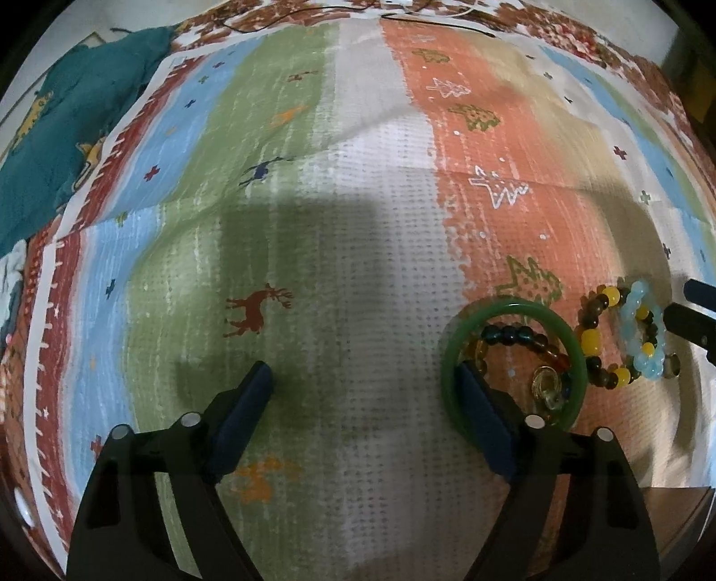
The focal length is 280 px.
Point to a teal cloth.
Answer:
[58, 133]

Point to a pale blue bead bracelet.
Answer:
[645, 330]

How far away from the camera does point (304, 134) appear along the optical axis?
0.164 metres

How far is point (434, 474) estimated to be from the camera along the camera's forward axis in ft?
0.311

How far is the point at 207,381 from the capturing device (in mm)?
112

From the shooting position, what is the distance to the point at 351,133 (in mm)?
157

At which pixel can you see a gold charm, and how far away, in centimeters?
[546, 384], 10.5 centimeters

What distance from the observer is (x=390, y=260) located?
0.433 ft

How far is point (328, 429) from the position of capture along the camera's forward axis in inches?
4.10

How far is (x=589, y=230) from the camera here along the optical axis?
5.25 inches

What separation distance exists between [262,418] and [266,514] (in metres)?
0.047

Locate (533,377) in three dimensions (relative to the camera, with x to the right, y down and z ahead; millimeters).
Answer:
(84, 42, 108)

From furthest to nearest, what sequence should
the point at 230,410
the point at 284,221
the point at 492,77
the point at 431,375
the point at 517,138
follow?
the point at 492,77
the point at 517,138
the point at 284,221
the point at 431,375
the point at 230,410

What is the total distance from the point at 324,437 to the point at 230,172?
6.65 inches

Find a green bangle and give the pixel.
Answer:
(514, 308)

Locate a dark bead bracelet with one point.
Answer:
(514, 335)

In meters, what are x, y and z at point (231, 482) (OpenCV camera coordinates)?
(-0.058, 0.087, 0.094)

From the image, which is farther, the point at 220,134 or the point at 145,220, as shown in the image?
the point at 220,134

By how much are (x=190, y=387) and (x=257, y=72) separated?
1.033 ft

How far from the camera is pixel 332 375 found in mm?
114

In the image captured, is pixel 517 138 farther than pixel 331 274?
Yes

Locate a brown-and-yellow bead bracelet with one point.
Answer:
[591, 339]

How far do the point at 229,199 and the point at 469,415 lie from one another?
164mm
